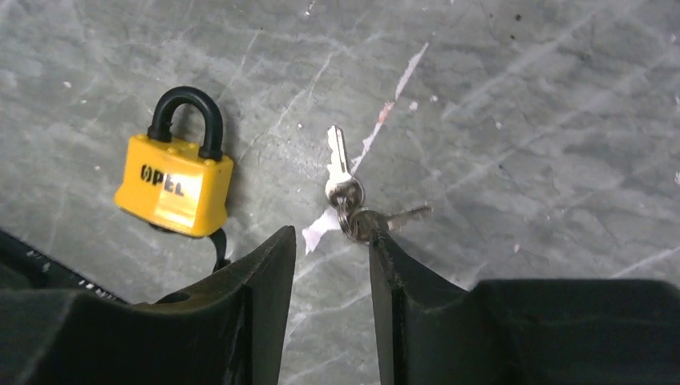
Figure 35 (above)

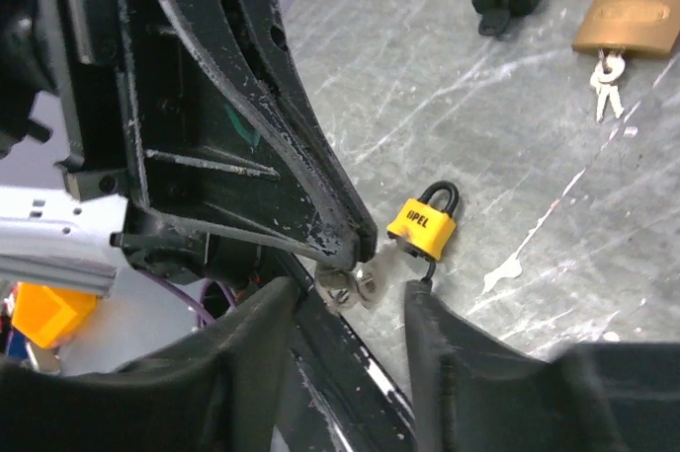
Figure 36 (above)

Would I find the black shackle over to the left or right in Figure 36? Right
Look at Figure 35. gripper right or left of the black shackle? Right
